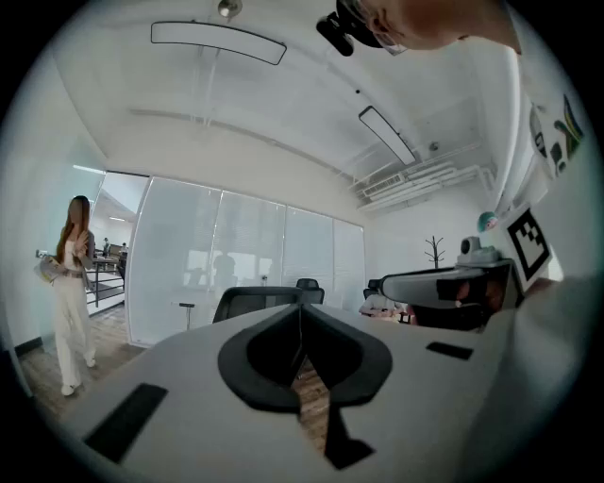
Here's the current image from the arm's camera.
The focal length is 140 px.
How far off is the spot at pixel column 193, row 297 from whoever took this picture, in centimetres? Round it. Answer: 154 centimetres
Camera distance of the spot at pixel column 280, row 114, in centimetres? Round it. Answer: 177 centimetres
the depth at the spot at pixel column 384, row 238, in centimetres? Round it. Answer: 334 centimetres
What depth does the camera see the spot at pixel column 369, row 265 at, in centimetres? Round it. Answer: 350 centimetres
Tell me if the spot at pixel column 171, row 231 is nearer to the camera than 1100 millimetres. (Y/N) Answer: N
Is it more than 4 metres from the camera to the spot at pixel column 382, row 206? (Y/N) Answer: N
